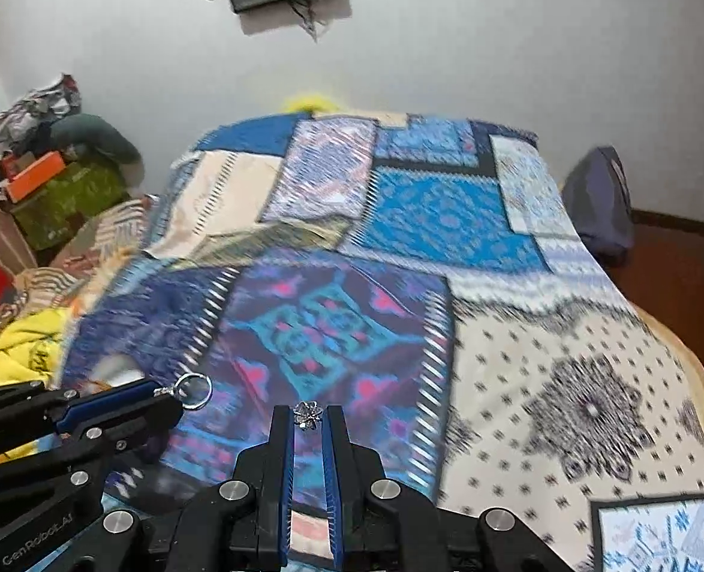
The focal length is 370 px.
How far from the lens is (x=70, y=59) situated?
1.141 m

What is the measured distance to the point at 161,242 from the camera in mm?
523

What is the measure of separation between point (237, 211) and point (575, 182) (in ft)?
4.249

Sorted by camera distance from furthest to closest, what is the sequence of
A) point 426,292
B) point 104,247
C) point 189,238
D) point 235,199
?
point 104,247
point 235,199
point 189,238
point 426,292

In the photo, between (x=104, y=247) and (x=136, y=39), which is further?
(x=136, y=39)

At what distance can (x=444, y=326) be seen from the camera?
28.0cm

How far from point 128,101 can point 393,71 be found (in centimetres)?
116.0

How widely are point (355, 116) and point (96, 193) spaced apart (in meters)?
1.328

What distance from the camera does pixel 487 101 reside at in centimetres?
123.1

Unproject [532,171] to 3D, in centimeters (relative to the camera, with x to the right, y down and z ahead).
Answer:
(33.7, -21.6, 60.5)

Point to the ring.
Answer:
(192, 391)

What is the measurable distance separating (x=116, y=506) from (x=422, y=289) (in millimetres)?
309

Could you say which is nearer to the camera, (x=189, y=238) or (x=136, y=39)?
(x=189, y=238)

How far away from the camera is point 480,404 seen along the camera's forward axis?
9.43 inches

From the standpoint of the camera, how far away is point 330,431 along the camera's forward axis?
0.319 feet

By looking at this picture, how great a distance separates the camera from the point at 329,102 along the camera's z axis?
1.324 metres

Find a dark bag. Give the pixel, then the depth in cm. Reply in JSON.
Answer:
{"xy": [604, 206], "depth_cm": 112.2}

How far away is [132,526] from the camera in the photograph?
0.170ft

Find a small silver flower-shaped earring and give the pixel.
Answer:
(307, 414)

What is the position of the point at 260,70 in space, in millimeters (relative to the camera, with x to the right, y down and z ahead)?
(-323, -858, 1249)
